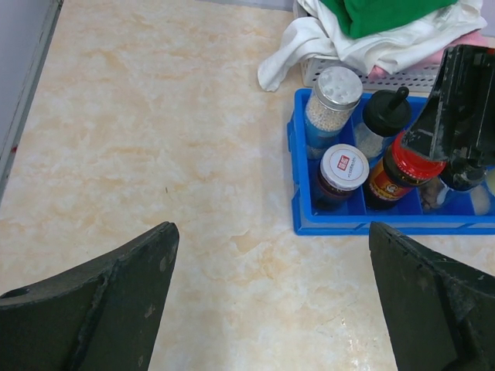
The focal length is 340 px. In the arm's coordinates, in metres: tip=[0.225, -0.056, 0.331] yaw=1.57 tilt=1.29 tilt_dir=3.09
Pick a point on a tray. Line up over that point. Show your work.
Tray: at (345, 222)
Where the gripper would land: (234, 298)
Gap right in the picture ≈ 0.128 m
Gap up in the picture ≈ 0.084 m
Picture right, in the arm's axes = (cos(yaw), sin(yaw)) = (cos(1.57), sin(1.57)) = (0.001, 1.000)
Picture up, in the arm's axes = (-sin(yaw), cos(yaw)) = (-1.000, 0.001)
Move = gap right × picture right + gap up × picture up = 0.128 × (0.001, 1.000) + 0.084 × (-1.000, 0.001) = (-0.084, 0.128) m
Target = tip + move = (0.225, -0.056) + (-0.084, 0.128) = (0.141, 0.072) m
Distance to move = √((-0.084)² + 0.128²) = 0.153 m
Lined up already (within 0.02 m)? 0.153 ≥ 0.02, so no
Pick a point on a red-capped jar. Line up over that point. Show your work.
Red-capped jar: at (402, 171)
Where the gripper would land: (234, 298)
Gap right in the picture ≈ 0.187 m
Gap up in the picture ≈ 0.134 m
Picture right, in the arm's axes = (cos(yaw), sin(yaw)) = (cos(1.57), sin(1.57)) = (0.001, 1.000)
Picture up, in the arm's axes = (-sin(yaw), cos(yaw)) = (-1.000, 0.001)
Move = gap right × picture right + gap up × picture up = 0.187 × (0.001, 1.000) + 0.134 × (-1.000, 0.001) = (-0.134, 0.187) m
Target = tip + move = (0.225, -0.056) + (-0.134, 0.187) = (0.091, 0.131) m
Distance to move = √((-0.134)² + 0.187²) = 0.230 m
Lined up already (within 0.02 m)? 0.230 ≥ 0.02, so no
